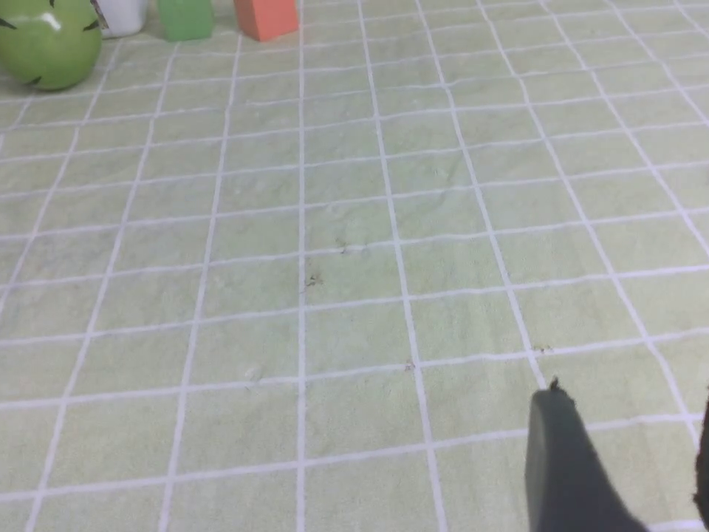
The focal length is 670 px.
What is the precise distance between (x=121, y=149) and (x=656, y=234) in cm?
31.3

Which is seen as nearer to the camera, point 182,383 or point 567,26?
point 182,383

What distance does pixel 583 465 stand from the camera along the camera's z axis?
0.292 ft

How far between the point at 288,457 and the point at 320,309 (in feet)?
0.248

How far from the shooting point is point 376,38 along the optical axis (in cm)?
50.4

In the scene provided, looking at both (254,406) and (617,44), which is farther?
(617,44)

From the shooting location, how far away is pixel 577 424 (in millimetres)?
100

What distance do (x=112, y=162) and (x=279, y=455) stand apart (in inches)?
9.48

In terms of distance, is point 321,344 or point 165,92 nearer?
point 321,344

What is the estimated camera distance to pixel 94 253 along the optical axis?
13.76 inches

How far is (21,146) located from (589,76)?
1.204 ft

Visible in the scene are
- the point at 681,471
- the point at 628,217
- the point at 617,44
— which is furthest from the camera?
the point at 617,44

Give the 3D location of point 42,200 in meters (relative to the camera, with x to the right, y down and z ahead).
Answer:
(-0.179, -0.038, 0.389)

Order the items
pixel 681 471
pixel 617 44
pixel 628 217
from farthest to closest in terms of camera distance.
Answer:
pixel 617 44, pixel 628 217, pixel 681 471

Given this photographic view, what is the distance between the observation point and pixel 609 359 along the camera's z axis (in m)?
0.269

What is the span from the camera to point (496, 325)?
0.287 metres

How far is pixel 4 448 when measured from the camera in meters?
0.266

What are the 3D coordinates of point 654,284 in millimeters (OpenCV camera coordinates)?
(133, 8, 295)

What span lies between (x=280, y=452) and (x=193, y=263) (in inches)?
4.78

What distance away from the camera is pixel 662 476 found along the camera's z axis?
0.759 feet

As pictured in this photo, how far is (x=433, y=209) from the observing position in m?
0.349

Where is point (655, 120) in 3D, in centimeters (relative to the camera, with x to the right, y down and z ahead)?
(17.4, -8.4, 38.7)

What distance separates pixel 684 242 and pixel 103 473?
0.886 feet
